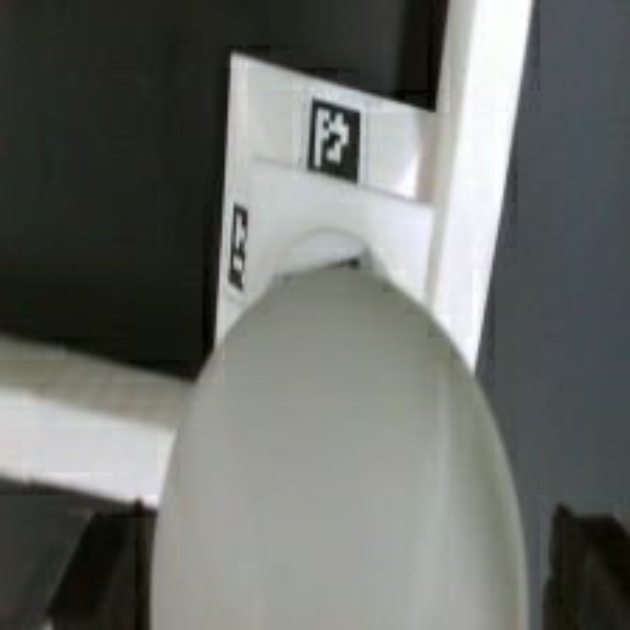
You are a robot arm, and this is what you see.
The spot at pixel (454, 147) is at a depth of 165 mm.
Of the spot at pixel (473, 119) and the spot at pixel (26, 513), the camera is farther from the spot at pixel (26, 513).
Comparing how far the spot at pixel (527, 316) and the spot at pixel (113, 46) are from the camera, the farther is the spot at pixel (527, 316).
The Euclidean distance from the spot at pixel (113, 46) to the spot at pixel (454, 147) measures 136 mm.
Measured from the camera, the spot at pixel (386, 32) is 185 mm away.
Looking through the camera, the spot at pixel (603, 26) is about 190 mm away.
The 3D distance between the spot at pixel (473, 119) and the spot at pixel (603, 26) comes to 77 mm.
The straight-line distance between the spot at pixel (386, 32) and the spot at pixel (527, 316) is 100 mm.
